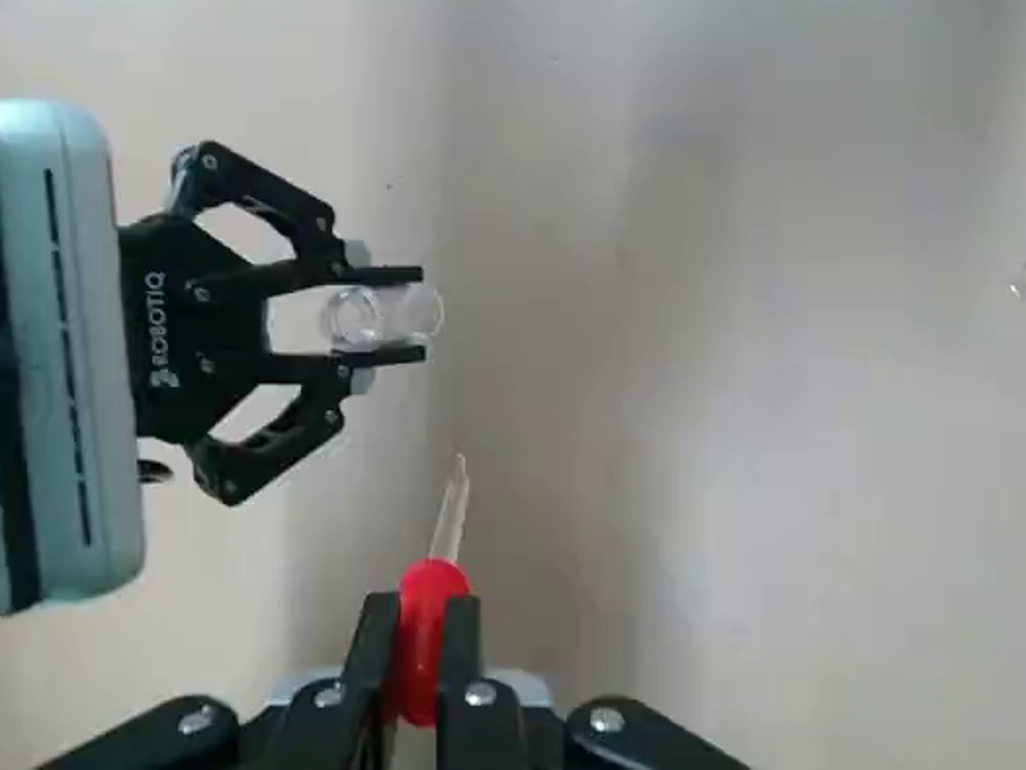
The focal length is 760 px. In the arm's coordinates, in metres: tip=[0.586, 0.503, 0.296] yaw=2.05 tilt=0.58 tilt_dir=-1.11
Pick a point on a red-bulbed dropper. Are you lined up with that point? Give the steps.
Red-bulbed dropper: at (430, 604)
Spot straight below the gripper: (757, 420)
Error right in the image ≈ 0.003 m
Error up in the image ≈ 0.008 m, ignoring height (the point only appears below the landing spot because of the viewpoint)
Image right, in the arm's axes = (cos(yaw), sin(yaw)) = (cos(2.05), sin(2.05)) = (-0.461, 0.887)
Image up, in the arm's axes = (-sin(yaw), cos(yaw)) = (-0.887, -0.461)
Move = error right · image right + error up · image up = 0.003 · (-0.461, 0.887) + 0.008 · (-0.887, -0.461) = (-0.008, -0.001) m
New position = tip + move = (0.586, 0.503) + (-0.008, -0.001) = (0.578, 0.502) m
Distance to move = √((-0.008)² + (-0.001)²) = 0.008 m
Lined up (within 0.02 m)? 0.008 < 0.02, so yes
